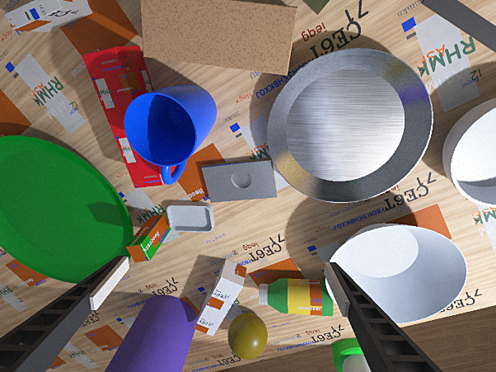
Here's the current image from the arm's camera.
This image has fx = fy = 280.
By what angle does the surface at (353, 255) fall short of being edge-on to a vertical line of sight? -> 90°.
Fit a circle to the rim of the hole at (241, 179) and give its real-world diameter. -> 0.03 meters.
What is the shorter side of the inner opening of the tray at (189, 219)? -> 0.04 meters.
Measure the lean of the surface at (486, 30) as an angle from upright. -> 90°.
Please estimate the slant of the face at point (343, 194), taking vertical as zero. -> 46°.
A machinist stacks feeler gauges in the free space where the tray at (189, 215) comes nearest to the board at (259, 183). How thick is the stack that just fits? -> 0.01 meters.
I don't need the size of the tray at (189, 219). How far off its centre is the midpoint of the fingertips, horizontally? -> 0.17 meters.
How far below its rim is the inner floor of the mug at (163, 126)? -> 0.09 meters.
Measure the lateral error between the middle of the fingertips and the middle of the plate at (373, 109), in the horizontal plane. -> 0.09 meters.
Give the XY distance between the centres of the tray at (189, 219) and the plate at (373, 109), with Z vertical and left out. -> 0.24 meters.
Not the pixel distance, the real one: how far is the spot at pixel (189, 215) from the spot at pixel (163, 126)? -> 0.14 meters.
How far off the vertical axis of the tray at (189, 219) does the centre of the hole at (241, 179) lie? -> 0.10 meters.
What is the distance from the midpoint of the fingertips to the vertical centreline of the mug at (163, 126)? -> 0.10 meters.
